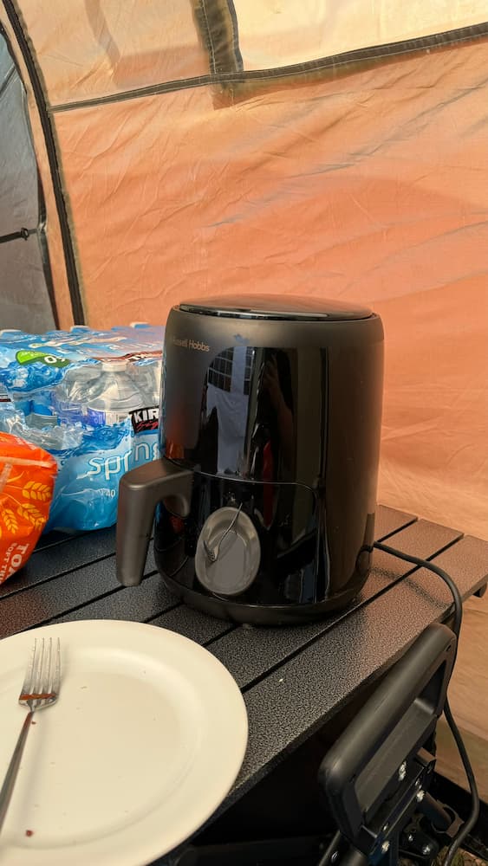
**Question:** How wide is the round knob on air fryer near (x=229, y=553) from the gripper's point of view?
(1) 3.8 centimeters
(2) 1.0 centimeters
(3) 7.3 centimeters
(4) 2.0 centimeters
**Answer:** (3) 7.3 centimeters

**Question:** What's the grasp width for the plastic water bottle near (x=113, y=395)?
(1) 3.0 centimeters
(2) 13.5 centimeters
(3) 6.3 centimeters
**Answer:** (3) 6.3 centimeters

**Question:** From where the camera stands, is the black air fryer near (x=260, y=460) or the plastic water bottle near (x=113, y=395) closer?
(1) the plastic water bottle
(2) the black air fryer
**Answer:** (2) the black air fryer

**Question:** Give me the width of the black air fryer near (x=260, y=460), please.
(1) 18.0 centimeters
(2) 7.6 centimeters
(3) 5.0 centimeters
(4) 11.7 centimeters
**Answer:** (1) 18.0 centimeters

**Question:** Roughly how long would you say the air fryer lid is?
(1) 25.1 centimeters
(2) 15.9 centimeters
**Answer:** (2) 15.9 centimeters

**Question:** depth of the air fryer lid
(1) 127.4 centimeters
(2) 60.3 centimeters
**Answer:** (2) 60.3 centimeters

**Question:** Give an estimate of the overall length of the black air fryer near (x=260, y=460).
(1) 47.5 centimeters
(2) 27.0 centimeters
(3) 15.3 centimeters
**Answer:** (2) 27.0 centimeters

